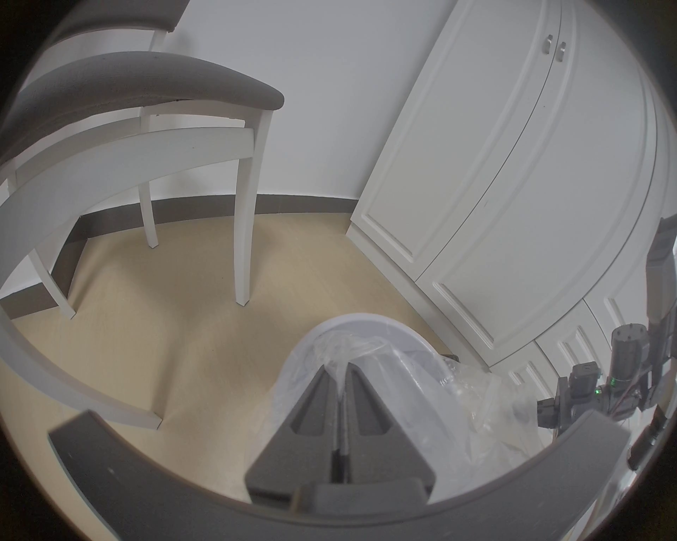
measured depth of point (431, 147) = 47 cm.
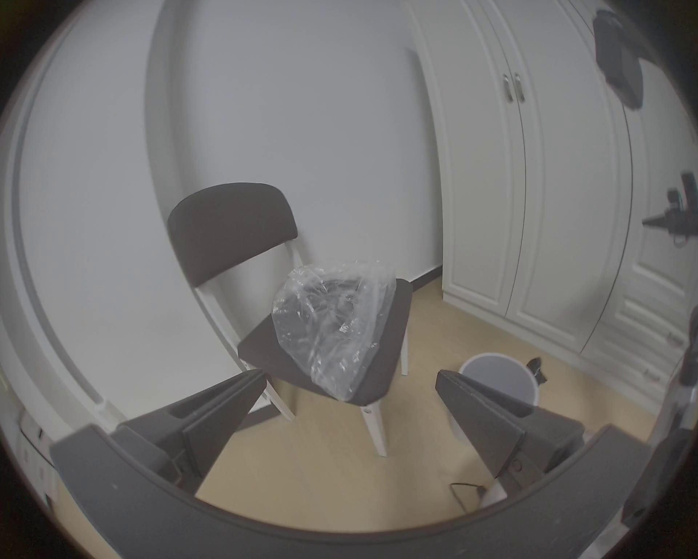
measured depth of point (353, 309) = 38 cm.
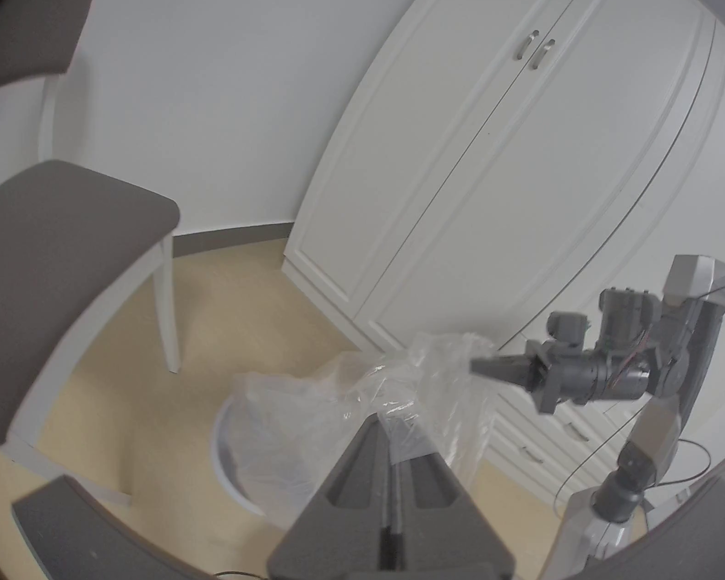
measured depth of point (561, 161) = 38 cm.
